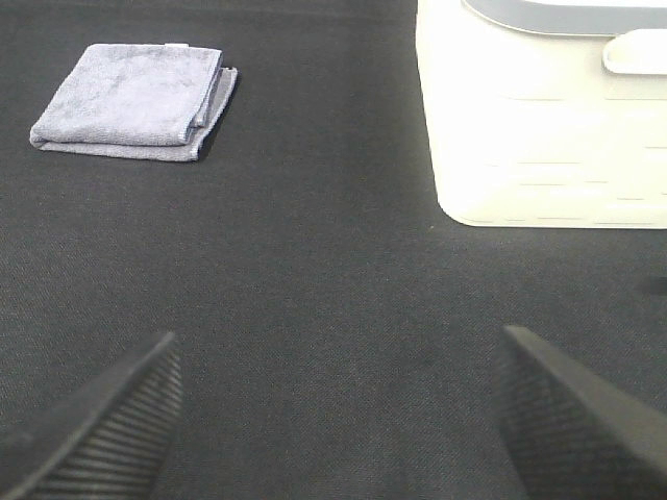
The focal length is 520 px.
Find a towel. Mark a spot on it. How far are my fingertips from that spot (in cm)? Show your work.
Where the fingertips would meet: at (334, 367), depth ≈ 12.0 cm
Towel: at (132, 101), depth ≈ 50.1 cm
Ahead = object depth − fingertip depth = 50.1 − 12.0 = 38.1 cm
Right of the fingertips ≈ -19.2 cm
Down from the fingertips ≈ -15.6 cm
Total distance = √(ahead² + right² + down²) = √(38.1² + (-19.2)² + (-15.6)²) = 45.4 cm
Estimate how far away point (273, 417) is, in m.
0.334
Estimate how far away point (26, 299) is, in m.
0.386
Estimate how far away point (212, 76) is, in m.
0.529
